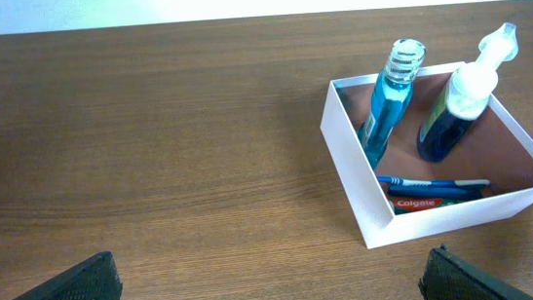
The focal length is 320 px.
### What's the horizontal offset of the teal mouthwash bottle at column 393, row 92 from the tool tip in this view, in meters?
0.124 m right.

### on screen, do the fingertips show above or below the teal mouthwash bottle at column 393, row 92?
Below.

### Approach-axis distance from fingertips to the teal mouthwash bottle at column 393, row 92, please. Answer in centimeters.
25.3 cm.

